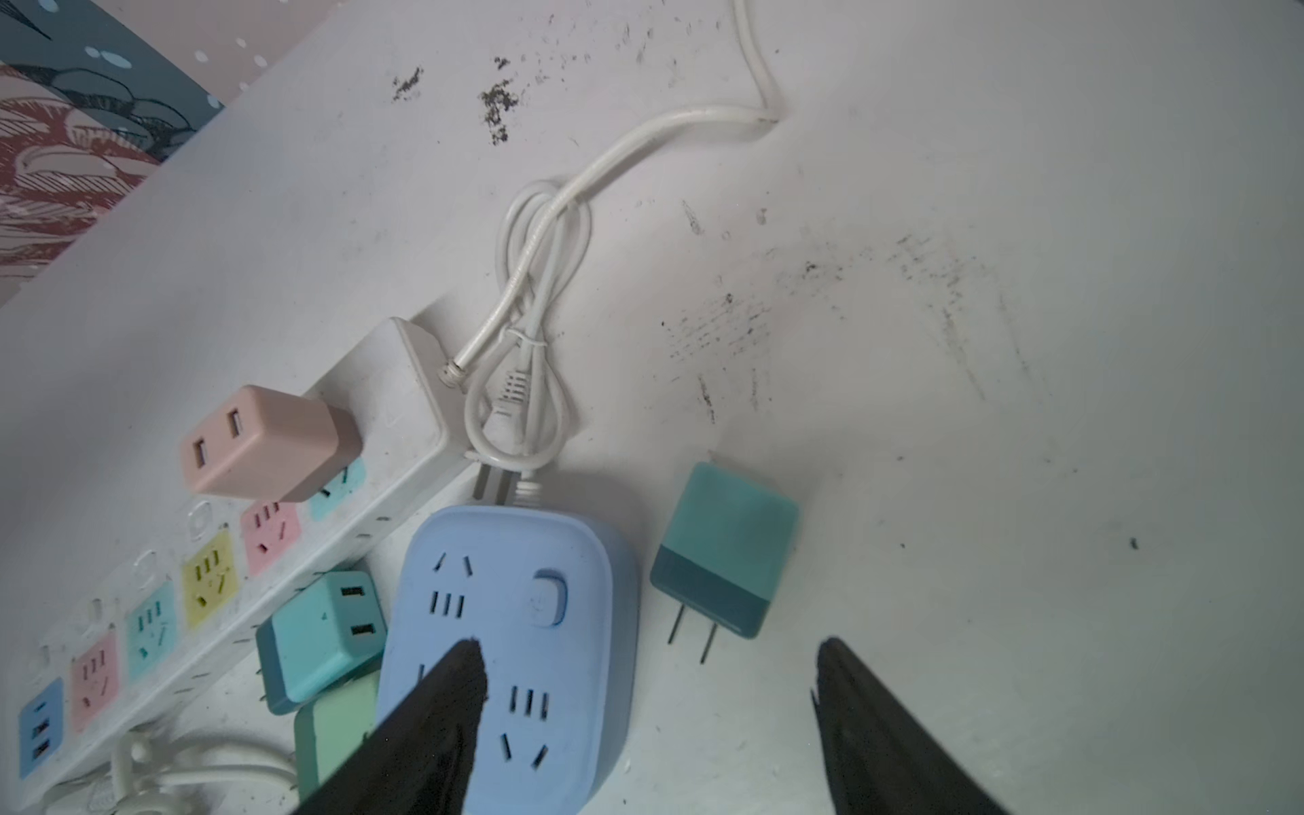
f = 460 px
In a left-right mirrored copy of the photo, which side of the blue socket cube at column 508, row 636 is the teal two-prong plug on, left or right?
left
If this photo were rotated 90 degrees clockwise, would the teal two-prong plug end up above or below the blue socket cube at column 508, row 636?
below
